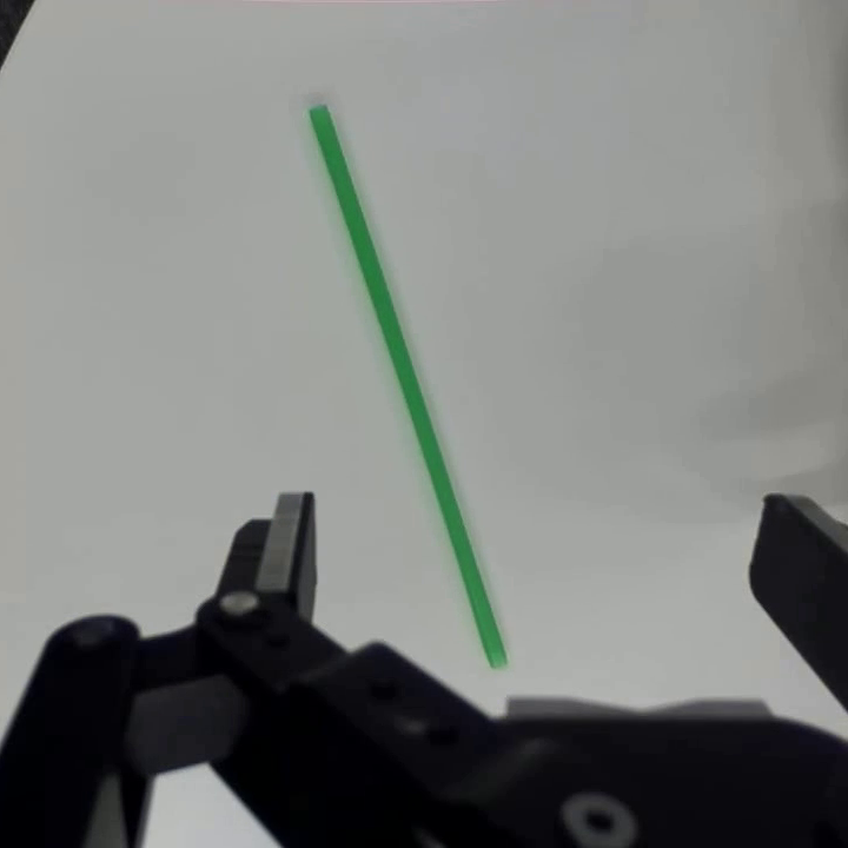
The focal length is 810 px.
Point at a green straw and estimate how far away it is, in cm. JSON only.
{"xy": [323, 125], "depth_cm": 32.1}
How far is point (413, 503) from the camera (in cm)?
35.0
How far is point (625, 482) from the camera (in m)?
0.348
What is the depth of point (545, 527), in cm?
35.2
